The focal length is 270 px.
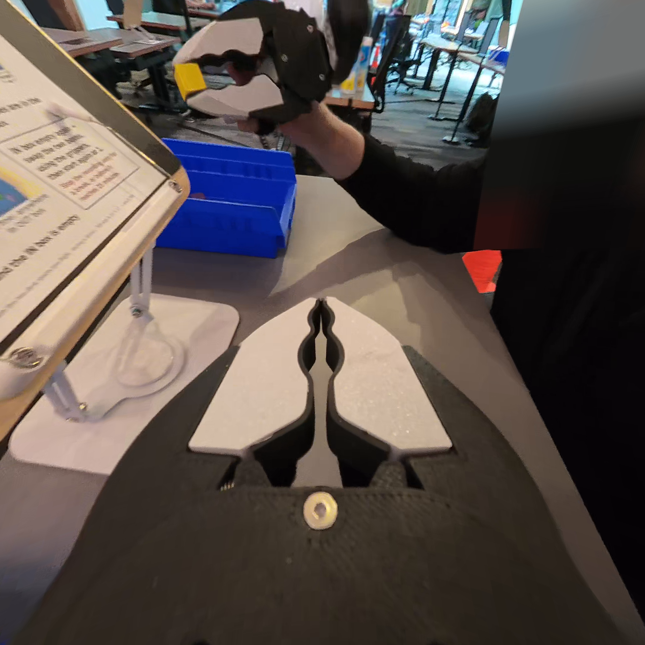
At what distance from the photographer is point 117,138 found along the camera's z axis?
248 millimetres

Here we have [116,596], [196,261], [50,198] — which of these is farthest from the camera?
[196,261]

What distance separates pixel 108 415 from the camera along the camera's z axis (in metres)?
0.285

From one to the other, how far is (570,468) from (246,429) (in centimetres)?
39.2

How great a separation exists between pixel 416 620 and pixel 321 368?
0.310m

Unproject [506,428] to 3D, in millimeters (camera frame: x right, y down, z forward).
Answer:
(217, 124, 318)

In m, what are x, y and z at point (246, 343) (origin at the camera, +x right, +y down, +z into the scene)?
(-0.027, 0.007, 0.095)

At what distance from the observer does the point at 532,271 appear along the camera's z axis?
33.9cm

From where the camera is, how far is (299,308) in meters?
0.115

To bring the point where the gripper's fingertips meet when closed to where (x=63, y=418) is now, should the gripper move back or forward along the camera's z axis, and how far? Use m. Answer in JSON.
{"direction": "forward", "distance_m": 0.111}

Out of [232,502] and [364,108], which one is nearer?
[232,502]

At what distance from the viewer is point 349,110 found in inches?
60.05

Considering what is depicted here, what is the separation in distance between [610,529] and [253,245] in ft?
1.789

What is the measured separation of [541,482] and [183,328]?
0.452 metres

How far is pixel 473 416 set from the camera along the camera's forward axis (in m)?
0.070

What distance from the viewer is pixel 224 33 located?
247mm

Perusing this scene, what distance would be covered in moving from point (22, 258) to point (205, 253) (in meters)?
0.318

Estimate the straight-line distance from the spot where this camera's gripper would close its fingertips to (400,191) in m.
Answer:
0.405

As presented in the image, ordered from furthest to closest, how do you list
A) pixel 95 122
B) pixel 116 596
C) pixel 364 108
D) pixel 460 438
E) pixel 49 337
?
pixel 364 108 → pixel 95 122 → pixel 49 337 → pixel 460 438 → pixel 116 596

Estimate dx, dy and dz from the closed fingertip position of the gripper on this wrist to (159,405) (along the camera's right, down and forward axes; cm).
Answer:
(-17.8, 10.1, 15.4)

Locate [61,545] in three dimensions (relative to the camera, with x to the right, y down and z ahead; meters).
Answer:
(-0.213, 0.182, 0.221)

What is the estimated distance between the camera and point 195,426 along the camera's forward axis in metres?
0.068

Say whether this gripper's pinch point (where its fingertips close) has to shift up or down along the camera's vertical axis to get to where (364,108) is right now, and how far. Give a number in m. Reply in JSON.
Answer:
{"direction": "up", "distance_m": 1.141}

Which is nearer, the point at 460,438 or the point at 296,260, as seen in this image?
the point at 460,438

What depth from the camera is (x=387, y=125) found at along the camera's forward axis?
3.890m

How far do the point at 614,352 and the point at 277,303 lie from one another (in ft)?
1.250

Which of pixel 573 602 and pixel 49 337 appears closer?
pixel 573 602
